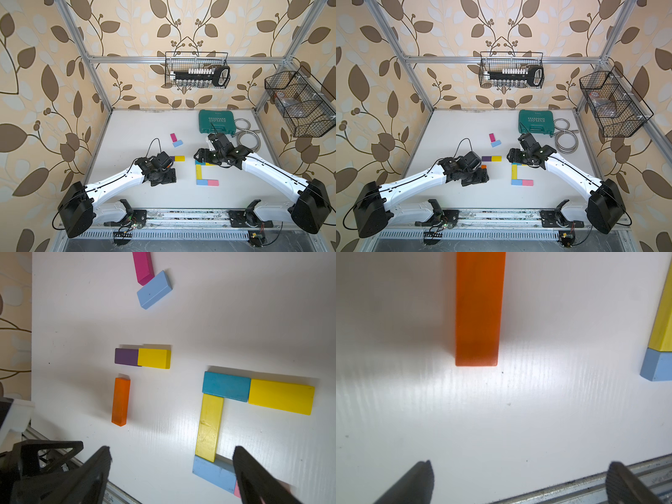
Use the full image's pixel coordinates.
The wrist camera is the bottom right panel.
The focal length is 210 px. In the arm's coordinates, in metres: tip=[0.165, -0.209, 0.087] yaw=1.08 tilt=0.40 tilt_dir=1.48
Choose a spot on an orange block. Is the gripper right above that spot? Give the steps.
Orange block: pixel (478, 284)
Spot straight below the gripper: (485, 395)
Gap right in the picture ≈ -0.003 m
Gap up in the picture ≈ 0.078 m
Picture right, in the arm's axes = (cos(yaw), sin(yaw)) = (cos(1.08), sin(1.08)) = (0.471, 0.882)
Picture up, in the arm's axes = (-sin(yaw), cos(yaw)) = (-0.882, 0.471)
Move = gap right · picture right + gap up · picture up = -0.003 · (0.471, 0.882) + 0.078 · (-0.882, 0.471) = (-0.070, 0.034) m
New position = tip + move = (0.165, -0.209) + (-0.070, 0.034) = (0.095, -0.175) m
Length of the move = √((-0.070)² + 0.034²) = 0.078 m
Lined up (within 0.02 m)? 0.078 ≥ 0.02, so no
